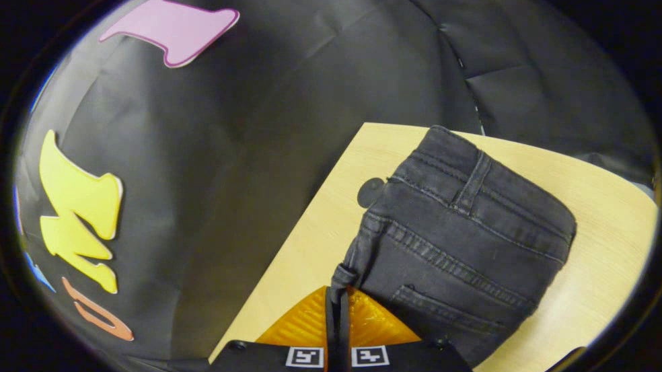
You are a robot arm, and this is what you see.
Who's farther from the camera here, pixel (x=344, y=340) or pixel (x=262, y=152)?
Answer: Pixel (x=262, y=152)
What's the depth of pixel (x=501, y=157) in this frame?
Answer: Approx. 7.5 inches
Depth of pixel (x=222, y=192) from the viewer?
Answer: Approx. 13.3 inches
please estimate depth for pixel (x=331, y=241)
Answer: Approx. 13.7 inches
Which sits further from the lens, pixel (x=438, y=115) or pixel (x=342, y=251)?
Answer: Pixel (x=438, y=115)
